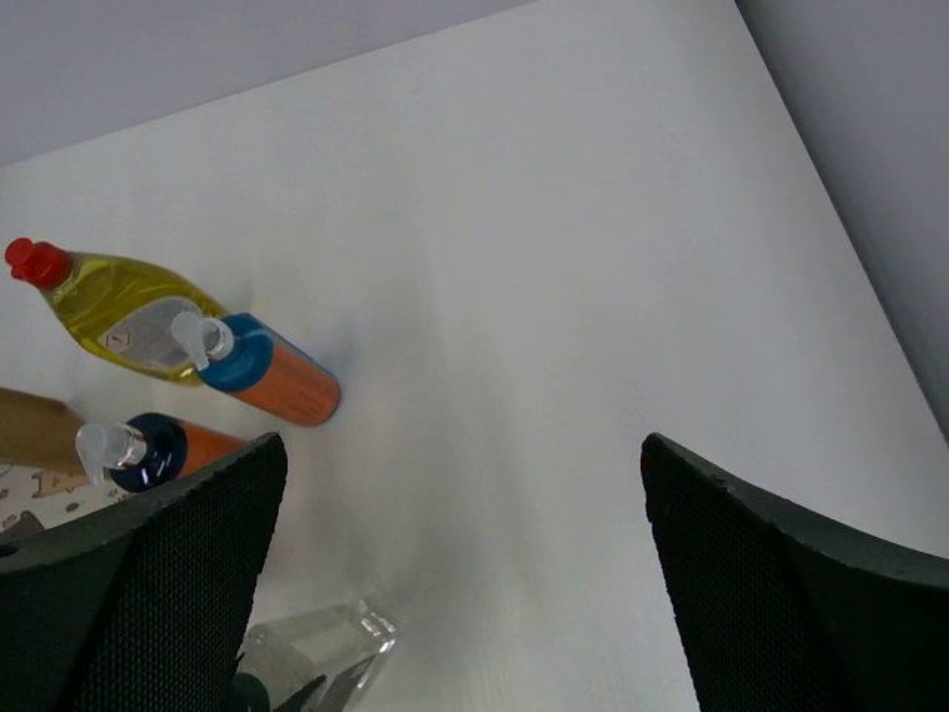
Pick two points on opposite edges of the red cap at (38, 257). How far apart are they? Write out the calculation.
Actual span: about 2.8 cm
Edges: (28, 282), (45, 242)
Span in the image = sqrt((45 - 28)^2 + (282 - 242)^2) = 43 px
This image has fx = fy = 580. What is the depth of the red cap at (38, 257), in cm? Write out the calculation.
Depth = focal length * actual span / span in the image = 580 * 2.8 / 43 = 37.8 cm
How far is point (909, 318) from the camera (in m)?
0.473
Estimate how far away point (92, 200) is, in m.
0.650
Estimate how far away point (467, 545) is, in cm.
46.1
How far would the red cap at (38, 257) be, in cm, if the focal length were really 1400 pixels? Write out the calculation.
Depth = focal length * actual span / span in the image = 1400 * 2.8 / 43 = 91.2 cm
